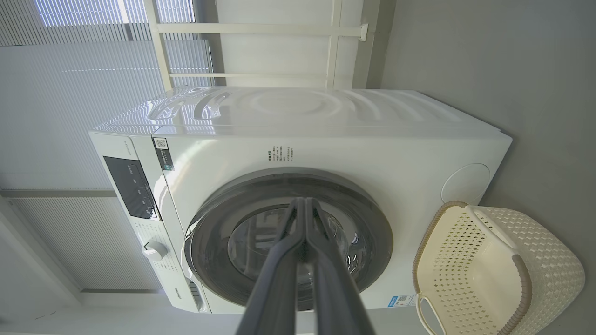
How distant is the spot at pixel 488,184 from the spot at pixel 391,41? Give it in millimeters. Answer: 787 millimeters
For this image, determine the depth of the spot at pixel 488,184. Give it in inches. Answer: It's roughly 18.5 inches from the lens.
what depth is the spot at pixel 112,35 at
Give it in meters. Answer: Roughly 1.008 meters.
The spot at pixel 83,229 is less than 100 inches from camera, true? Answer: yes
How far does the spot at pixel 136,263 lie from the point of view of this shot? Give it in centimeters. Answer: That's 165.8 centimeters.
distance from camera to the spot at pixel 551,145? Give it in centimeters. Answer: About 35.5 centimeters.
